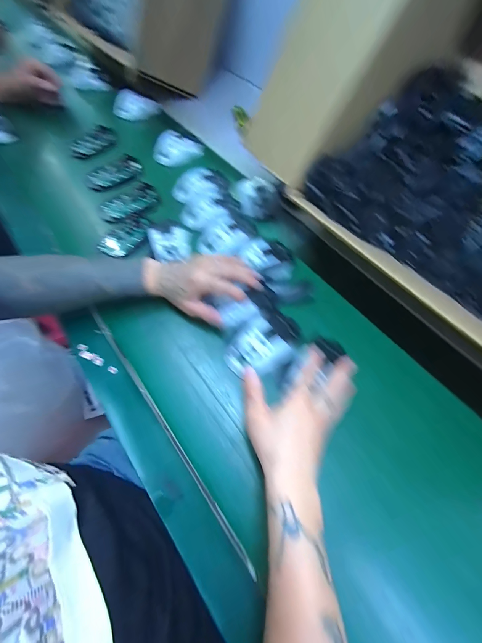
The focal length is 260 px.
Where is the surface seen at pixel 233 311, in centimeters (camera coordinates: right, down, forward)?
(-1.0, -1.6, 38.3)

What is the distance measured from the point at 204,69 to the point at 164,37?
0.661 ft

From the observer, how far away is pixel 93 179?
54.0 cm

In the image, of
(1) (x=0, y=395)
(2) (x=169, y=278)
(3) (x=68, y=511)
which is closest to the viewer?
(3) (x=68, y=511)

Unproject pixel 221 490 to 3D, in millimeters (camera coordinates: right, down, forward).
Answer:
(-24, 210, 321)

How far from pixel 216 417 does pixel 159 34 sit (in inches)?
36.07

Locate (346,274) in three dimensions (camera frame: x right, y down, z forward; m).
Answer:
(0.220, -0.099, 0.539)

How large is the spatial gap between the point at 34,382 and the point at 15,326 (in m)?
0.118

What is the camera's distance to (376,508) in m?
0.585

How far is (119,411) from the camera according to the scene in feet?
1.147

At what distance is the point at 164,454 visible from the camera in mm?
325

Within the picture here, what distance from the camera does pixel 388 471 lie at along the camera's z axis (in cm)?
58.7

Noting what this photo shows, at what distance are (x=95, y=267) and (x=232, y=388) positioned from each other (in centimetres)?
25.0

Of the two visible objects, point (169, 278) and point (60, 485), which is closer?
point (60, 485)

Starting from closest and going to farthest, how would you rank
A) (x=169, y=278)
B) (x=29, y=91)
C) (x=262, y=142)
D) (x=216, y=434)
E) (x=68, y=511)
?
(x=68, y=511) → (x=216, y=434) → (x=169, y=278) → (x=262, y=142) → (x=29, y=91)

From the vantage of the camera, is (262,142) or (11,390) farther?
(11,390)

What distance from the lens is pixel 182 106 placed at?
2.370 feet

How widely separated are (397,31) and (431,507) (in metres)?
0.757

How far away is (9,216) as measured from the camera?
0.584 meters

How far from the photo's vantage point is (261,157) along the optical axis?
45.7 cm

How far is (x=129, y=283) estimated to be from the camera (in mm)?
376

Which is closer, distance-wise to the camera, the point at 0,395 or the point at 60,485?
the point at 60,485

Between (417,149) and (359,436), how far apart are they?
590 millimetres
